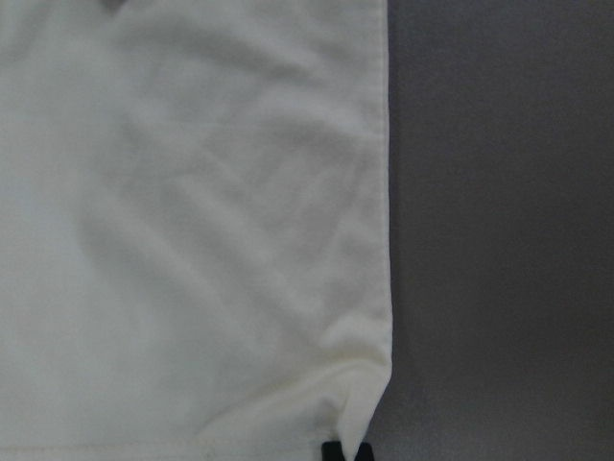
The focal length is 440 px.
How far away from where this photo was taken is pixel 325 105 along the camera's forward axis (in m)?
0.15

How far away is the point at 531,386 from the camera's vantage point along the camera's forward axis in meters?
0.16

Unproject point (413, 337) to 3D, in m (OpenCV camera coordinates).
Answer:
(0.039, 0.040, 0.162)

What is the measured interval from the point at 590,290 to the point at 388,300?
72mm

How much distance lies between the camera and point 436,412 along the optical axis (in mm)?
166

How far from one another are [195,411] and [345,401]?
56 millimetres

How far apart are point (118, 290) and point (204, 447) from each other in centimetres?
6.6

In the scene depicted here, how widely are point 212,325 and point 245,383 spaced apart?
2.5 centimetres

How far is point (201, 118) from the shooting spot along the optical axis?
150mm

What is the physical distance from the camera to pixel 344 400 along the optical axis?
159 millimetres

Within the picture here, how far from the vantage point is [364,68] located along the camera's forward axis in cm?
14.7

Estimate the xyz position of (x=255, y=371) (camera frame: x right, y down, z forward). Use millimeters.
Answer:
(-19, 52, 162)

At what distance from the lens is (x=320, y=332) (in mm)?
160

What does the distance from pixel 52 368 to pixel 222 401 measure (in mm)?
63

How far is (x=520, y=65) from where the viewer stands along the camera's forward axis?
0.15 meters

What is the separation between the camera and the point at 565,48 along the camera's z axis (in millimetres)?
146

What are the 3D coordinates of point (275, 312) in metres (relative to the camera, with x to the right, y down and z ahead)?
(-0.012, 0.030, 0.159)

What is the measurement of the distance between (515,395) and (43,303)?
0.18 metres
